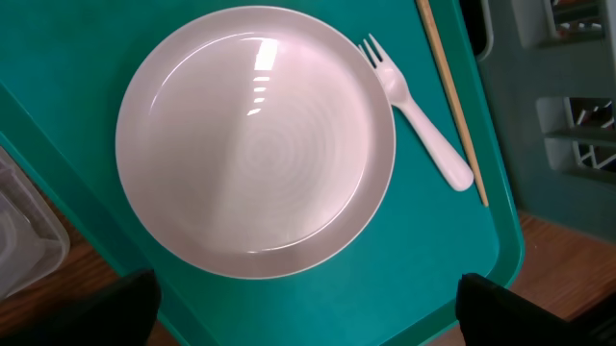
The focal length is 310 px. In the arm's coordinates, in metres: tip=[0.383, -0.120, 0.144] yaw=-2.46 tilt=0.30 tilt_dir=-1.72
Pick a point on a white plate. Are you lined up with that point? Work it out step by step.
White plate: at (255, 135)
Going straight down, the gripper lands at: (264, 171)
Error right in the picture ≈ -0.005 m
Error up in the picture ≈ 0.027 m
Picture right, in the arm's axes = (cos(yaw), sin(yaw)) = (cos(-2.46), sin(-2.46)) = (-0.777, -0.630)
Picture up, in the arm's axes = (-sin(yaw), cos(yaw)) = (0.630, -0.777)
Move = error right · picture right + error up · picture up = -0.005 · (-0.777, -0.630) + 0.027 · (0.630, -0.777) = (0.021, -0.018) m
Target = tip + move = (0.383, -0.120) + (0.021, -0.018) = (0.404, -0.138) m
Length of the move = √(0.021² + (-0.018)²) = 0.028 m
Lined up (within 0.02 m)? 0.028 ≥ 0.02, so no
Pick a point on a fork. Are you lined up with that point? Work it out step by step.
Fork: at (454, 168)
Going straight down, the gripper lands at: (264, 171)
Error right in the picture ≈ 0.159 m
Error up in the picture ≈ -0.004 m
Picture right, in the arm's axes = (cos(yaw), sin(yaw)) = (cos(-2.46), sin(-2.46)) = (-0.777, -0.630)
Picture up, in the arm's axes = (-sin(yaw), cos(yaw)) = (0.630, -0.777)
Move = error right · picture right + error up · picture up = 0.159 · (-0.777, -0.630) + (-0.004) · (0.630, -0.777) = (-0.126, -0.097) m
Target = tip + move = (0.383, -0.120) + (-0.126, -0.097) = (0.257, -0.217) m
Length of the move = √((-0.126)² + (-0.097)²) = 0.159 m
Lined up (within 0.02 m)? 0.159 ≥ 0.02, so no
